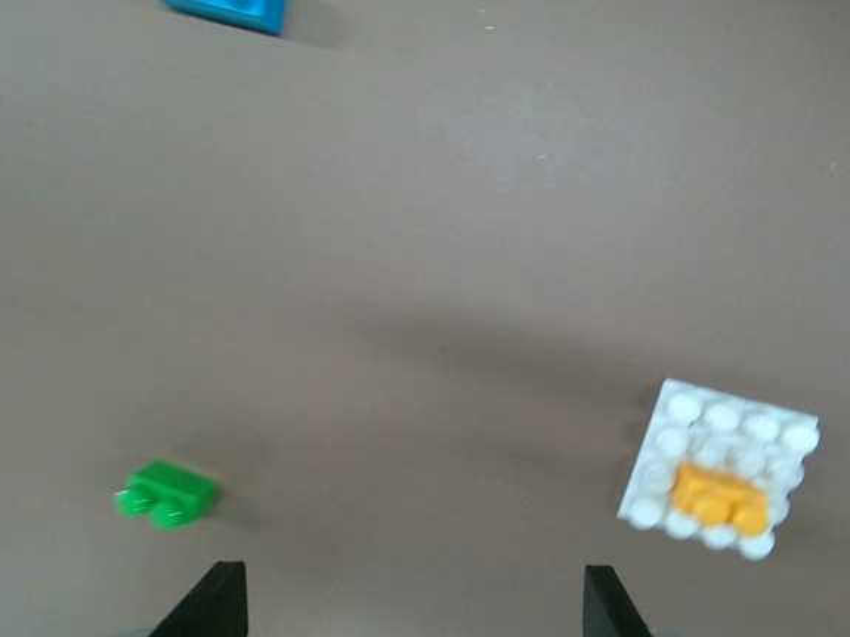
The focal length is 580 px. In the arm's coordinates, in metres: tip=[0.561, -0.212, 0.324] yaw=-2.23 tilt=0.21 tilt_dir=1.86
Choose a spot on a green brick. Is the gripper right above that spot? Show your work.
Green brick: at (166, 495)
Going straight down, the gripper lands at: (489, 333)
Error right in the image ≈ -0.284 m
Error up in the image ≈ -0.136 m
Image right, in the arm's axes = (cos(yaw), sin(yaw)) = (cos(-2.23), sin(-2.23)) = (-0.612, -0.790)
Image up, in the arm's axes = (-sin(yaw), cos(yaw)) = (0.790, -0.612)
Move = error right × image right + error up × image up = -0.284 × (-0.612, -0.790) + (-0.136) × (0.790, -0.612) = (0.066, 0.308) m
New position = tip + move = (0.561, -0.212) + (0.066, 0.308) = (0.627, 0.096) m
Distance to move = √(0.066² + 0.308²) = 0.315 m
Lined up (within 0.02 m)? 0.315 ≥ 0.02, so no
